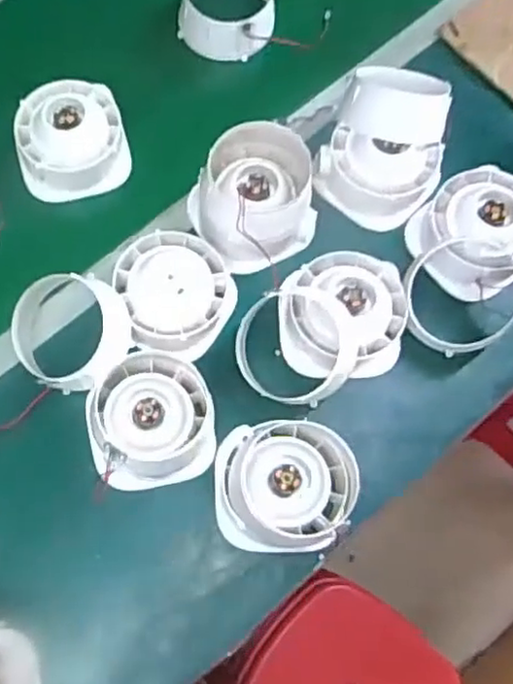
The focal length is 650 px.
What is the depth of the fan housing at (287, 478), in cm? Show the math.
Opposite edges: (213, 486), (360, 486)
Real size ≈ 15.5 cm
Size in pixels = 360 - 213 = 147 px
Depth = focal length · real size / size in pixels = 650 · 15.5 / 147 = 68.5 cm
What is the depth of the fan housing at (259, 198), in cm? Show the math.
Opposite edges: (251, 121), (251, 273)
Real size ≈ 17.7 cm
Size in pixels = 273 - 121 = 152 px
Depth = focal length · real size / size in pixels = 650 · 17.7 / 152 = 75.7 cm
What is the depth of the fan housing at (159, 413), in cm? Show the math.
Opposite edges: (149, 351), (149, 490)
Real size ≈ 14.9 cm
Size in pixels = 490 - 351 = 139 px
Depth = focal length · real size / size in pixels = 650 · 14.9 / 139 = 69.7 cm
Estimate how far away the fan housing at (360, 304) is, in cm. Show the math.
Opposite edges: (350, 252), (351, 378)
Real size ≈ 14.3 cm
Size in pixels = √((351 - 350)² + (378 - 252)²) = 126 px
Depth = focal length · real size / size in pixels = 650 · 14.3 / 126 = 73.8 cm
